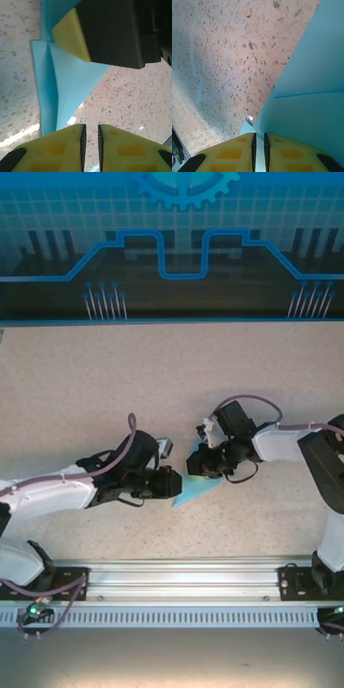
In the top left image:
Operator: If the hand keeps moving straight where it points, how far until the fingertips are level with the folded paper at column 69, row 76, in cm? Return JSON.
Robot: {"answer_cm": 6.2}
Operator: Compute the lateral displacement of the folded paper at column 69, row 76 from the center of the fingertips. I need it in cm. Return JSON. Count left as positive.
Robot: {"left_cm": 2.1}
